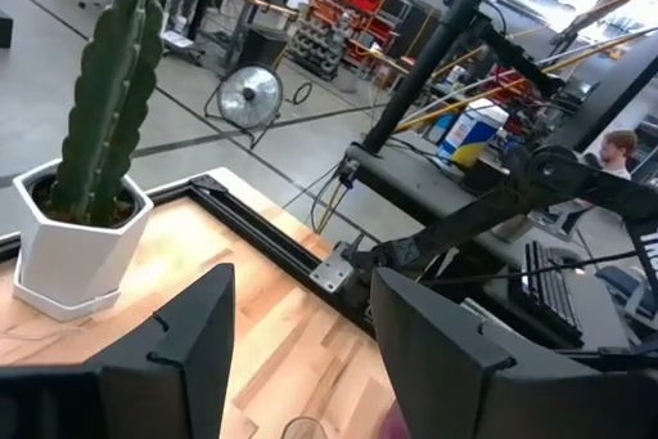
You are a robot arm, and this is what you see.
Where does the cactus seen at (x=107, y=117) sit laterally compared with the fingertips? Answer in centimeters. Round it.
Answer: 16 cm to the left
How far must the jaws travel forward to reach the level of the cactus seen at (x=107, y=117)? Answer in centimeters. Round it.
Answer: Approx. 30 cm
